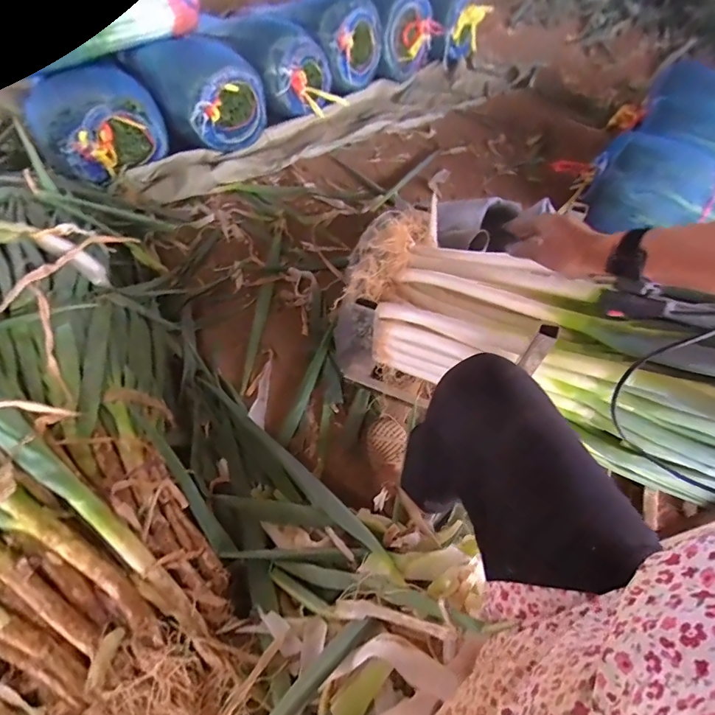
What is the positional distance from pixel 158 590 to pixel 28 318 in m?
0.533

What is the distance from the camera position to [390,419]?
891 mm

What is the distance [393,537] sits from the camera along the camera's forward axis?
630 millimetres

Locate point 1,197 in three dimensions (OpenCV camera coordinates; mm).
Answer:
(-800, -361, 956)

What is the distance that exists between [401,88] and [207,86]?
94.2cm

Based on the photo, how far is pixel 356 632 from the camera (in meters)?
0.541

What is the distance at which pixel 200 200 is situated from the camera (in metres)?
1.342

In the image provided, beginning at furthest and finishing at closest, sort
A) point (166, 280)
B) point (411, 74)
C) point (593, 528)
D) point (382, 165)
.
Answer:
point (411, 74) > point (382, 165) > point (166, 280) > point (593, 528)

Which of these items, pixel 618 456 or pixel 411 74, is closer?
pixel 618 456

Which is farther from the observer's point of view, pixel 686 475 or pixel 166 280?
pixel 166 280

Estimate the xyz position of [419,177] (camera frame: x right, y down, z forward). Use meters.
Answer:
(0.211, -0.619, 1.458)

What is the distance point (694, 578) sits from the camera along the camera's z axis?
0.217m

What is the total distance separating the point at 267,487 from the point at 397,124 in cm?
144.9

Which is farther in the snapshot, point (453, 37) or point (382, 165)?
point (453, 37)

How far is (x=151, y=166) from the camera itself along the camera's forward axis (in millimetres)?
1276

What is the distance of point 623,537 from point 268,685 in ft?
1.483

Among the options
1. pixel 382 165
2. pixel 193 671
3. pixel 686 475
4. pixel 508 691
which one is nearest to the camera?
pixel 508 691

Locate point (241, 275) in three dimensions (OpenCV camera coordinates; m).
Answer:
(-0.317, -0.225, 1.161)

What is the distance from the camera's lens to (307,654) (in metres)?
0.548

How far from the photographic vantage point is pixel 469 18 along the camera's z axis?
186.2 cm

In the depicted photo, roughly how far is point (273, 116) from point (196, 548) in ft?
4.727

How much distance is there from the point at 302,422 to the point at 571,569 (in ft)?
2.056

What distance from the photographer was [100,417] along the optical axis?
714 mm
